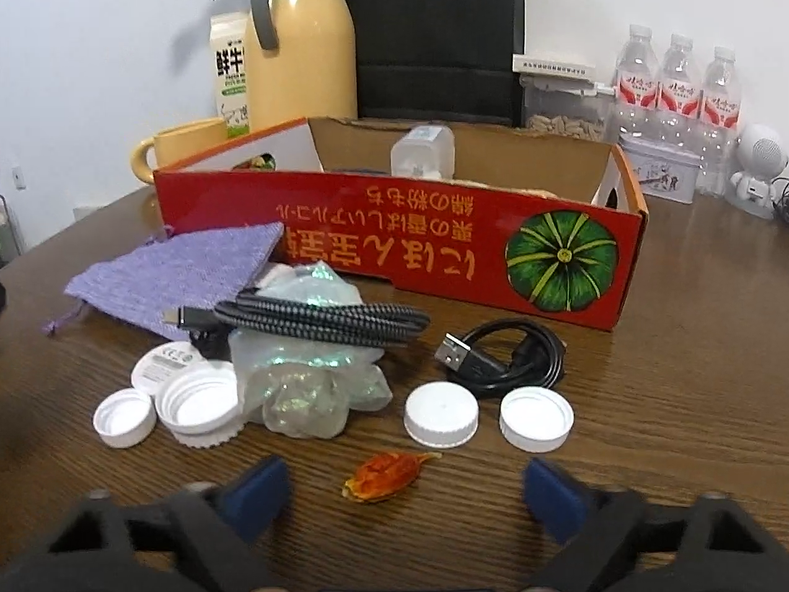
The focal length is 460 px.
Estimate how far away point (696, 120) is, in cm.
47.6
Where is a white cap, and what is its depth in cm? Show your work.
Location: (442, 410)
Opposite edges: (405, 415), (478, 415)
Span in pixels = 478 - 405 = 73 px
Actual span: about 2.8 cm
Distance = focal length * actual span / span in pixels = 460 * 2.8 / 73 = 17.6 cm
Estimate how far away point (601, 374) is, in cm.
21.2
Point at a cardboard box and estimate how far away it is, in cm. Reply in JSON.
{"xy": [525, 234], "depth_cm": 22.3}
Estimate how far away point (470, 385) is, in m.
0.191
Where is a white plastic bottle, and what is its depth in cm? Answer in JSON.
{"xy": [721, 88], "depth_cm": 43.7}
